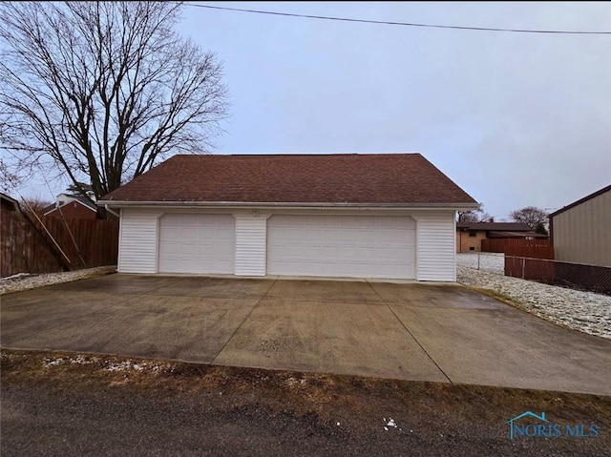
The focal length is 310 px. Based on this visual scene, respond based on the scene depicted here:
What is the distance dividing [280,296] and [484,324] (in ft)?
13.5

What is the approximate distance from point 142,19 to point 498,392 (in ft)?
60.6

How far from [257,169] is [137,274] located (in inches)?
224

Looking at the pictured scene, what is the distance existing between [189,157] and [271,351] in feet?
39.0

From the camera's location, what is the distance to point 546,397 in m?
2.99

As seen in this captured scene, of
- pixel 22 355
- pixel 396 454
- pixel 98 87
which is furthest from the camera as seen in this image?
pixel 98 87

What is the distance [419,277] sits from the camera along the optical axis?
969 centimetres

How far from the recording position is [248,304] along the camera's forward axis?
639 cm

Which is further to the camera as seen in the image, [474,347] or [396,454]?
[474,347]

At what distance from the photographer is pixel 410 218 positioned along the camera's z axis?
9961 millimetres

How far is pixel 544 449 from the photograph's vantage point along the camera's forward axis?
7.52 feet

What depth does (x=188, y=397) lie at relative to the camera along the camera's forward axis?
2.90 metres

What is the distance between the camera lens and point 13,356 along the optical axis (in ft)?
12.3

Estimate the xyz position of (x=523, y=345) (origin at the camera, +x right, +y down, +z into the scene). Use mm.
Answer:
(3036, 1635, 4379)

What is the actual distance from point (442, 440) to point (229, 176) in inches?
425

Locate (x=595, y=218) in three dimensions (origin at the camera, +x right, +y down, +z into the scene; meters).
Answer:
(9.62, -0.32, 10.45)

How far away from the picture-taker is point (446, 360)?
12.6 ft

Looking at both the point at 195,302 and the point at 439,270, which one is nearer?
the point at 195,302

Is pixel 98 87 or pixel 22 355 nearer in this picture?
pixel 22 355

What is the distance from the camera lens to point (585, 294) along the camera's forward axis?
26.7 feet

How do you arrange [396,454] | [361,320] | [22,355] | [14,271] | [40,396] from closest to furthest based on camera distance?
[396,454]
[40,396]
[22,355]
[361,320]
[14,271]

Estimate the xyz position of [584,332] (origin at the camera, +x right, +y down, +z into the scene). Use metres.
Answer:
(4.47, 1.66, 5.03)

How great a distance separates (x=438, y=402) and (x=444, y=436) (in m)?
0.51
